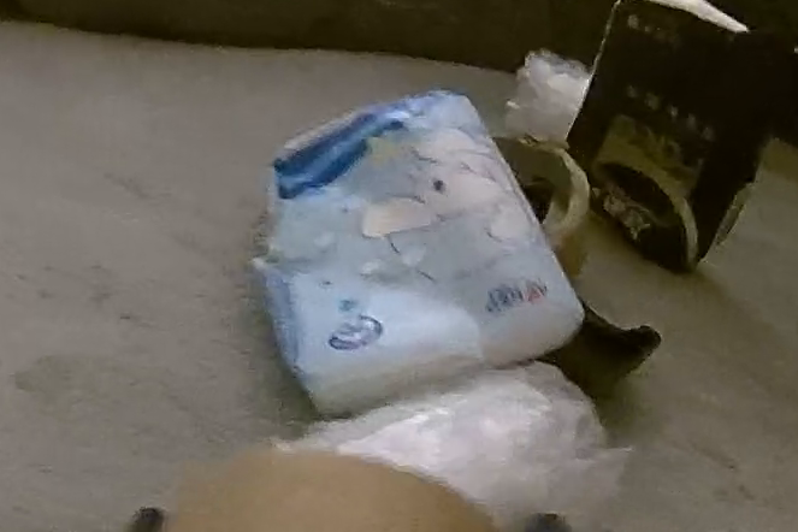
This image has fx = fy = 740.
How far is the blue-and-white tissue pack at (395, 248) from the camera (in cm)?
15.5
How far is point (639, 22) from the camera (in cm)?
16.8
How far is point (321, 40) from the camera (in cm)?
25.5
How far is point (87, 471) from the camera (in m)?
0.134
